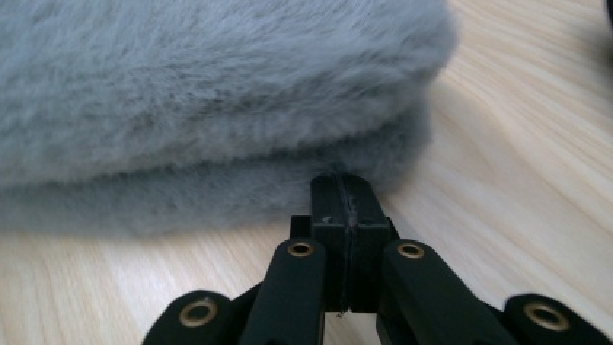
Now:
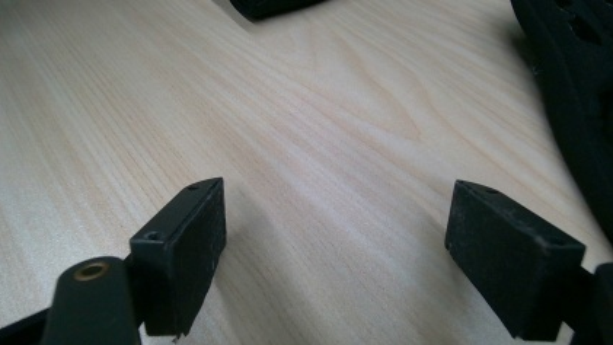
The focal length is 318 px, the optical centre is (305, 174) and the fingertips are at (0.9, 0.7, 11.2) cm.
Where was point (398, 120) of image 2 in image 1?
[469, 158]
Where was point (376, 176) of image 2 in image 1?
[445, 222]
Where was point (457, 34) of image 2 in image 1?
[538, 53]
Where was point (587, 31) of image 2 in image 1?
out of view
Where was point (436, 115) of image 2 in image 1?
[511, 152]
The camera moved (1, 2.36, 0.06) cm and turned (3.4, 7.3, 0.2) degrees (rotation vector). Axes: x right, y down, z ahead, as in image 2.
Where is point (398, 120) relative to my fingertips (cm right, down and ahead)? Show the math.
Match in image 1: (469, 158)
Lens distortion: small
With the camera's turn undone = (469, 158) rotated by (-3.4, -7.3, -0.2) degrees = (420, 177)
Disparity in y = 177 - 120 = 57 px
Pixels from centre = 177 - 174 = 3 px
Depth = (focal length * move down - pixels from centre * move ahead) / disparity = (318 * 2.36 - 3 * 0.06) / 57 = (750.48 - 0.18) / 57 = 750.3 / 57 = 13.2 cm
Right of the camera = (x - centre x) * depth / focal length = (398 - 305) * 13.2 / 318 = 3.9 cm
Down from the camera = (y - centre y) * depth / focal length = (120 - 174) * 13.2 / 318 = -2.2 cm
Offset = (right, down, depth) - fingertips = (3.9, -2.2, 13.2) - (0.9, 0.7, 11.2) = (3.0, -2.9, 2.0) cm
If I closed now, would that point be between the fingertips? no
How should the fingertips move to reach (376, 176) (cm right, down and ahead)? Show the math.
Match in image 1: (445, 222)
Lens distortion: small
With the camera's turn undone = (445, 222) rotated by (-3.4, -7.3, -0.2) degrees = (400, 238)
Disparity in y = 238 - 176 = 62 px
Pixels from centre = 238 - 174 = 64 px
Depth = (focal length * move down - pixels from centre * move ahead) / disparity = (318 * 2.36 - 64 * 0.06) / 62 = (750.48 - 3.84) / 62 = 746.64 / 62 = 12.0 cm
Right of the camera = (x - centre x) * depth / focal length = (376 - 305) * 12.0 / 318 = 2.7 cm
Down from the camera = (y - centre y) * depth / focal length = (176 - 174) * 12.0 / 318 = 0.1 cm
Offset = (right, down, depth) - fingertips = (2.7, 0.1, 12.0) - (0.9, 0.7, 11.2) = (1.8, -0.6, 0.8) cm
If I closed now, would that point be between the fingertips? maybe
